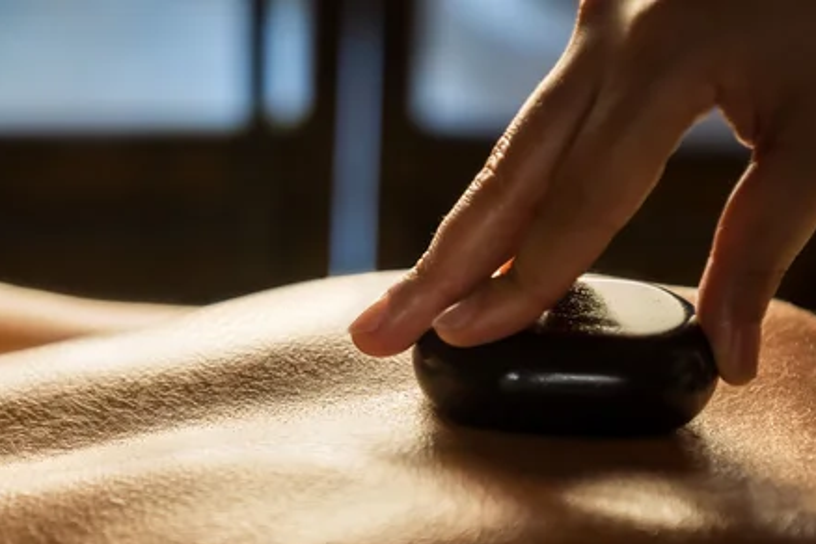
Q: What distance separates the black massage stone at [582, 367] from the camera? Roughly is fine.
A: 20 inches.
Q: Report the longest visible dimension of the black massage stone at [582, 367]. Roughly is fine.
A: 3 inches.
